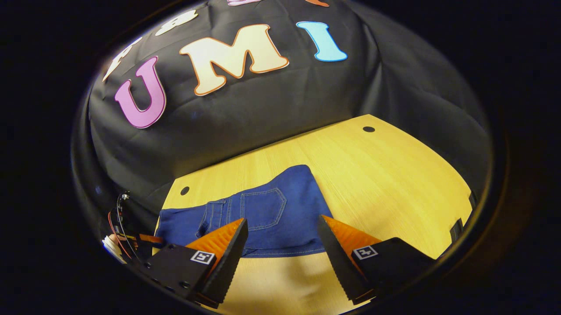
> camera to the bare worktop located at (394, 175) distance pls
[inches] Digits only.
12.6
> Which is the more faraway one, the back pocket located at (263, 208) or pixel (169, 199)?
pixel (169, 199)
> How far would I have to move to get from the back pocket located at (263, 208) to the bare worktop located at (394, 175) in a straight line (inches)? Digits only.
15.4
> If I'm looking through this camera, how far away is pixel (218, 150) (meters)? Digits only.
0.552
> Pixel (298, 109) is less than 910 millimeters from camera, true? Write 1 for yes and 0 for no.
1
